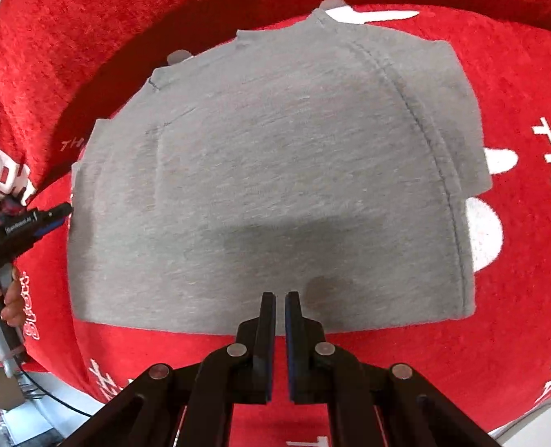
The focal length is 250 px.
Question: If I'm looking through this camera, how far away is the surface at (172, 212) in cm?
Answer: It's 21.5 centimetres away.

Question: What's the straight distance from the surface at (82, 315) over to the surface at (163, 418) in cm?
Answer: Just about 33.8 centimetres.

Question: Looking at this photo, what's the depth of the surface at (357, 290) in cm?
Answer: 15.4 centimetres.

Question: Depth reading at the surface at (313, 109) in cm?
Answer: 18.4 centimetres.

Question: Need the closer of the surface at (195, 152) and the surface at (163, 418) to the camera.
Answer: The surface at (163, 418) is nearer the lens.

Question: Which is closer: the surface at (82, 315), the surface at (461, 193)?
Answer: It looks like the surface at (461, 193) is nearer.

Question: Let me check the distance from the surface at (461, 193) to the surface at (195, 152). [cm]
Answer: Around 22.0 centimetres, point to point.

